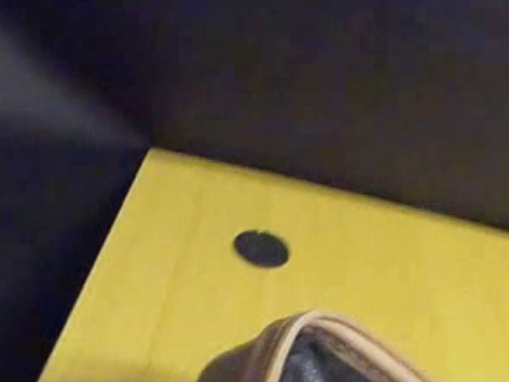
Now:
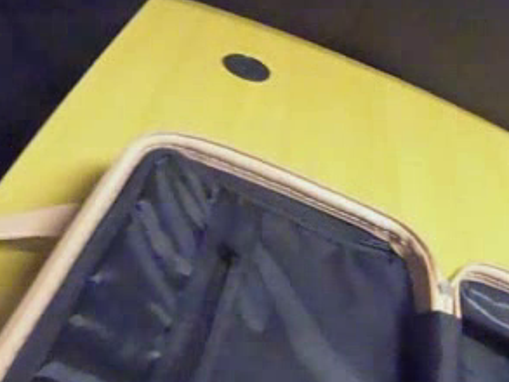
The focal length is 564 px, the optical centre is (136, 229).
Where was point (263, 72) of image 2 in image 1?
[281, 251]
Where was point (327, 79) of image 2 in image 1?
[355, 239]
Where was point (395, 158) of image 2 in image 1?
[444, 325]
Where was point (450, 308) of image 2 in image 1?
out of view
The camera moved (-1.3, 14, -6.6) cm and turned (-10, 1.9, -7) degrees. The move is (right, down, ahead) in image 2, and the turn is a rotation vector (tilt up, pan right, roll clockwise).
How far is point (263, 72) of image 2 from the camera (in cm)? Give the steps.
Same point in image 1: (281, 251)
Lens distortion: too large to triangulate
Depth ≈ 61.4 cm
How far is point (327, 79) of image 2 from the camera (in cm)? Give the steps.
Same point in image 1: (355, 239)
Lens distortion: too large to triangulate
Depth ≈ 63.0 cm
